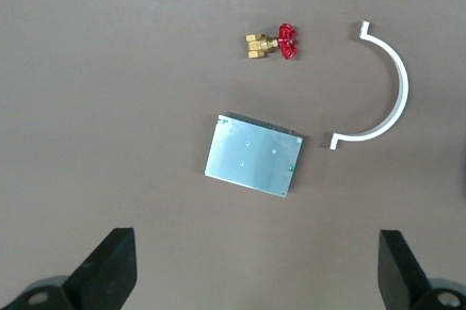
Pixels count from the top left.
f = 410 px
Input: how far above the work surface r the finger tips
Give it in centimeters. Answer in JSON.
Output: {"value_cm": 48.5}
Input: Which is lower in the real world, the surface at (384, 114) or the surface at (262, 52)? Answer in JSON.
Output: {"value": "surface at (384, 114)"}
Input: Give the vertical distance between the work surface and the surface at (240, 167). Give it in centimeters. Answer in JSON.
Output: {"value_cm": 3.6}
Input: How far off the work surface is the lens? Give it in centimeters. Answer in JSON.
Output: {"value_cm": 63.7}
